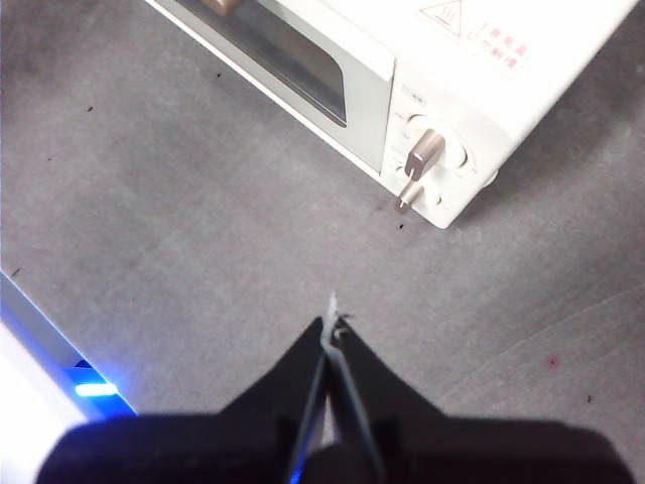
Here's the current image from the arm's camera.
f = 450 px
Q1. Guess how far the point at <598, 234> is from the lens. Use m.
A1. The point at <598, 234> sits about 0.380 m away.

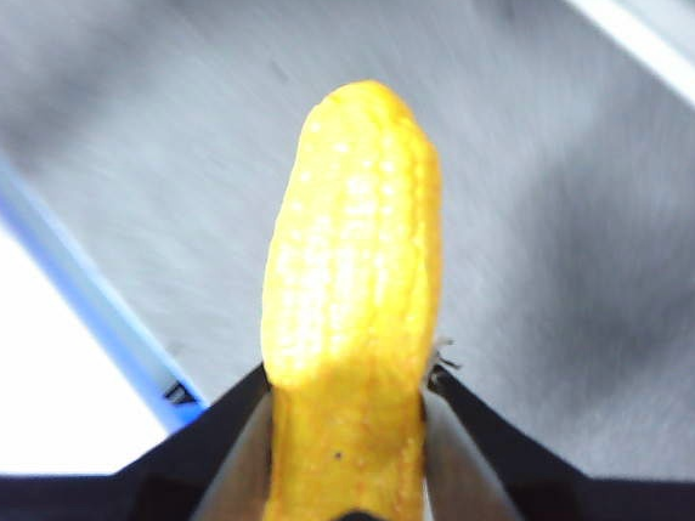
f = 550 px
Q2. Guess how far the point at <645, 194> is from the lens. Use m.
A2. The point at <645, 194> sits about 0.273 m away.

